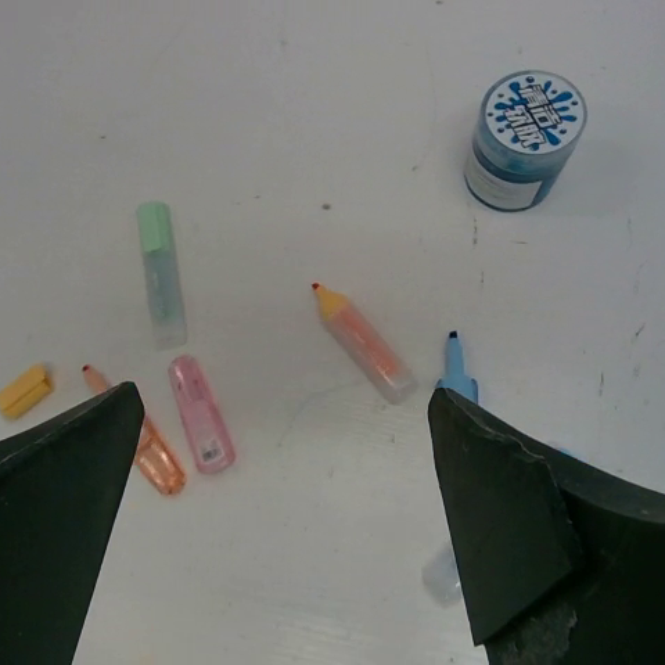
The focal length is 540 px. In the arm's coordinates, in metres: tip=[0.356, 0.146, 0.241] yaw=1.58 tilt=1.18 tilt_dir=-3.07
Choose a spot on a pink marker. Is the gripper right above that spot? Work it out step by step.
Pink marker: pixel (209, 439)
Where the gripper would land: (351, 461)
Error right in the picture: about -0.095 m
Error up in the picture: about 0.014 m
Picture right, in the arm's axes = (cos(yaw), sin(yaw)) = (cos(1.58), sin(1.58)) = (-0.009, 1.000)
Picture up, in the arm's axes = (-sin(yaw), cos(yaw)) = (-1.000, -0.009)
Move = error right * picture right + error up * picture up = -0.095 * (-0.009, 1.000) + 0.014 * (-1.000, -0.009) = (-0.013, -0.095) m
New position = tip + move = (0.356, 0.146) + (-0.013, -0.095) = (0.343, 0.051) m
Length of the move = sqrt((-0.013)^2 + (-0.095)^2) = 0.096 m
Lined up (within 0.02 m)? 0.096 >= 0.02, so no
